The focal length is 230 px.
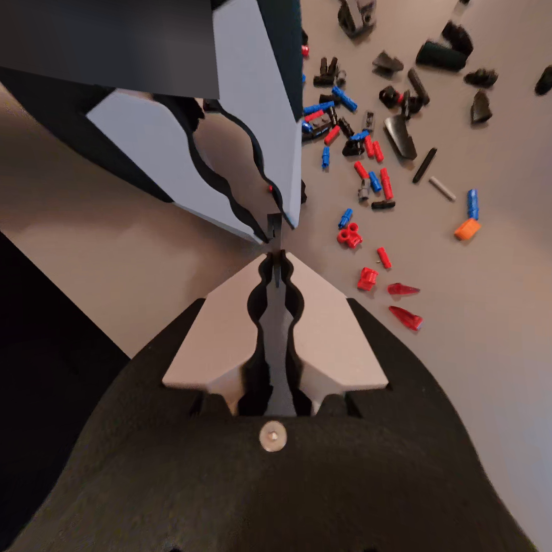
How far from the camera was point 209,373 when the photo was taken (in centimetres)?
6.6

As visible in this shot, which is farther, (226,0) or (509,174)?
(509,174)

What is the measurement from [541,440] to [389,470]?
7.83 inches

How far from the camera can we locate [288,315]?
0.530 ft

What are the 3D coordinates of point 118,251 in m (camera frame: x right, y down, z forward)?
(-0.113, -0.018, 0.166)

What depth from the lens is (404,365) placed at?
2.72 inches

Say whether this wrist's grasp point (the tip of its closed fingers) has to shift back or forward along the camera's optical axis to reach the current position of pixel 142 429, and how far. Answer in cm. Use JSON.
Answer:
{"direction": "back", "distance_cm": 9.9}

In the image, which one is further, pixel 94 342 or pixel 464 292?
pixel 94 342

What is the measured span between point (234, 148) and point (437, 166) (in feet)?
0.516

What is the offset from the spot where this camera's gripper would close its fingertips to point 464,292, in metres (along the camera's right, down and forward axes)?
(0.134, 0.027, 0.013)

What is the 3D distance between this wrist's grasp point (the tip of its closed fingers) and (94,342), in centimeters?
27.5

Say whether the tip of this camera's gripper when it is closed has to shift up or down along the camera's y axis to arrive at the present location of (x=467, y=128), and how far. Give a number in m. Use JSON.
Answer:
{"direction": "up", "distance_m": 0.102}

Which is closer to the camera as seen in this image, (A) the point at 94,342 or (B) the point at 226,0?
(B) the point at 226,0

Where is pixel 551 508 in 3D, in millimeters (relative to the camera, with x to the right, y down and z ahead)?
(174, 147, 146)

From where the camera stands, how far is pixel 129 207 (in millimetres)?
171

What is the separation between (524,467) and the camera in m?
0.149

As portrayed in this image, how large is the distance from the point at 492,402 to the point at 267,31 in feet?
0.772

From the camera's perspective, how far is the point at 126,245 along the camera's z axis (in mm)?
167

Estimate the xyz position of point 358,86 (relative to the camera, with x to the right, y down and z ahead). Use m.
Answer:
(0.067, -0.154, 0.188)

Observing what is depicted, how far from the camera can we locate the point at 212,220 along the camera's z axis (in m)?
0.124

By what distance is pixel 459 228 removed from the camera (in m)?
0.168

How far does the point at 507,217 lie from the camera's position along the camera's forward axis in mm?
174

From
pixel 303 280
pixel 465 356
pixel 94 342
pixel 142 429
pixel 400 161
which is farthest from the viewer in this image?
pixel 94 342

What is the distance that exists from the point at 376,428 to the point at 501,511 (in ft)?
0.078

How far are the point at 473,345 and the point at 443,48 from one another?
0.225 meters

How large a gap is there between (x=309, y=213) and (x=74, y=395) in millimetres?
328

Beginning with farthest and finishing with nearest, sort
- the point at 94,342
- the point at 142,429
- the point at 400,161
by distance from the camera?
the point at 94,342 → the point at 400,161 → the point at 142,429
